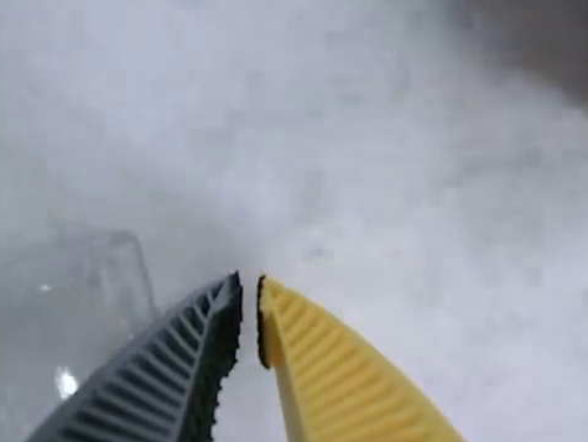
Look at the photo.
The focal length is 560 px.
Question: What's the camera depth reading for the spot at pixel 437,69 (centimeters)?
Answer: 12.5 cm.

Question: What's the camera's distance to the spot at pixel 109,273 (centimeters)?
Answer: 13.8 cm.

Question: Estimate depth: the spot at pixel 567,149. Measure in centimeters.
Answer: 12.6 cm.

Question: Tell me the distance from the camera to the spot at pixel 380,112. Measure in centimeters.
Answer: 12.7 cm.

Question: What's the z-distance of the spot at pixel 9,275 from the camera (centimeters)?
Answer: 14.0 cm.

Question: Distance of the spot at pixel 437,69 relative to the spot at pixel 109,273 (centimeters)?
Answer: 9.2 cm.

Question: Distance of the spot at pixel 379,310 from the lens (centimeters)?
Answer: 13.5 cm.

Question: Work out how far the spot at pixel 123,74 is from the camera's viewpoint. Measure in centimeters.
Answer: 13.0 cm.

